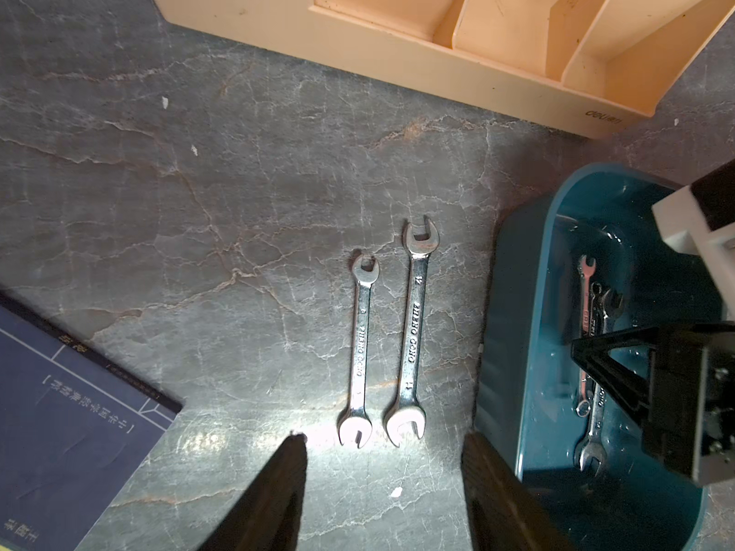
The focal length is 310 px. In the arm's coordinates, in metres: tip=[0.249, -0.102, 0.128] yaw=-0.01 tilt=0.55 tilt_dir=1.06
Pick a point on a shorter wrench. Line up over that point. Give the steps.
Shorter wrench: pixel (585, 268)
Going straight down, the gripper lands at: (335, 354)
Error right in the picture ≈ 0.211 m
Error up in the picture ≈ 0.055 m
Picture right, in the arm's axes = (cos(yaw), sin(yaw)) = (cos(-0.01), sin(-0.01)) = (1.000, -0.010)
Picture up, in the arm's axes = (-sin(yaw), cos(yaw)) = (0.010, 1.000)
Move = error right × picture right + error up × picture up = 0.211 × (1.000, -0.010) + 0.055 × (0.010, 1.000) = (0.212, 0.053) m
New position = tip + move = (0.249, -0.102) + (0.212, 0.053) = (0.461, -0.049) m
Length of the move = √(0.212² + 0.053²) = 0.219 m
Already lined up (within 0.02 m)? 0.219 ≥ 0.02, so no
